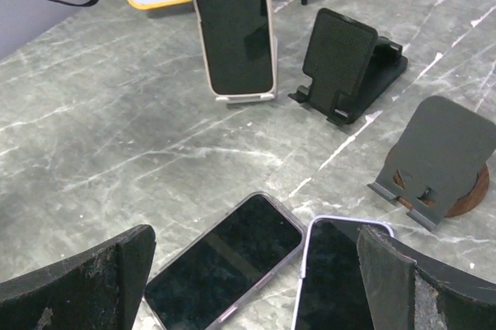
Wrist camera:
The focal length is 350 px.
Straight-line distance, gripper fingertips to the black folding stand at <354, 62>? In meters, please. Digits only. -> 0.248
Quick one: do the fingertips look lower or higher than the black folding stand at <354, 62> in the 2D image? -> lower
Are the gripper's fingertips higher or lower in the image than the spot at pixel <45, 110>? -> lower
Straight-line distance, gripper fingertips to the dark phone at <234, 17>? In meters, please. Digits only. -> 0.278
